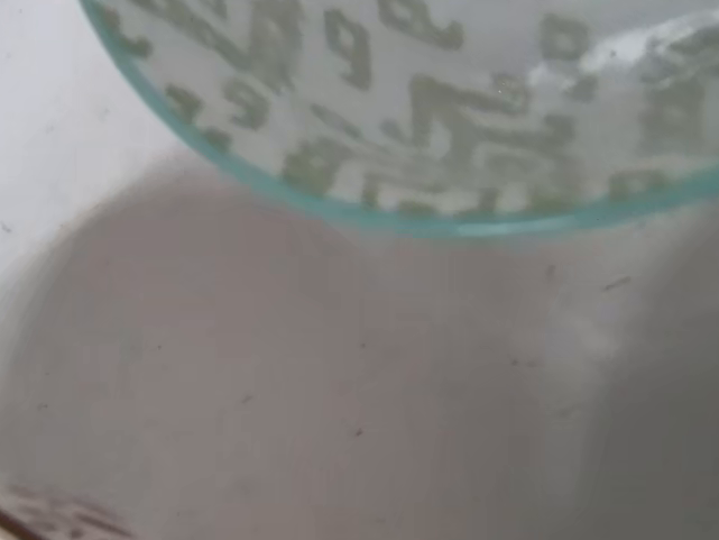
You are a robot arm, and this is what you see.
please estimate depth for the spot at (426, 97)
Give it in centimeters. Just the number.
11.3
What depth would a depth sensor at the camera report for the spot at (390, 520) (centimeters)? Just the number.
12.3
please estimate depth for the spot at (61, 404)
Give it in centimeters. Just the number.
15.7
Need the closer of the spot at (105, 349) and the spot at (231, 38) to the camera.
spot at (231, 38)
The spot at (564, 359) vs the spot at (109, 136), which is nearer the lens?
spot at (564, 359)
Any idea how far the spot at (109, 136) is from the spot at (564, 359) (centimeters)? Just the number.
10.4
